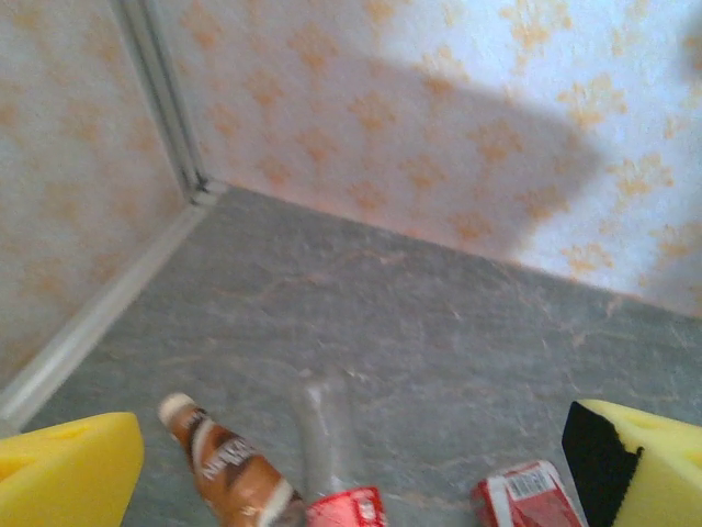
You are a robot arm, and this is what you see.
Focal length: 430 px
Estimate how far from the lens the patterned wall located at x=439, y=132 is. roughly 47.5 cm
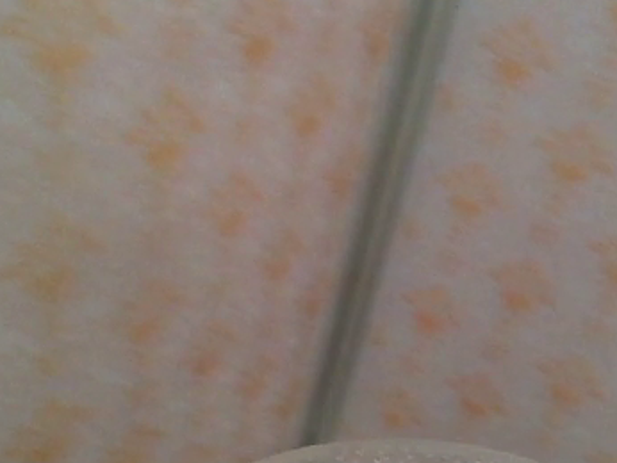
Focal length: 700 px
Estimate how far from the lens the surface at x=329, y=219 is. roughly 60.9 cm
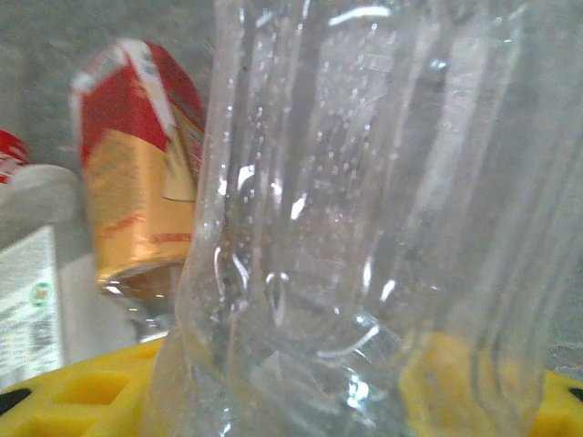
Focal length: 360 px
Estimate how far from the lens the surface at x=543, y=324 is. roughly 16.2 cm
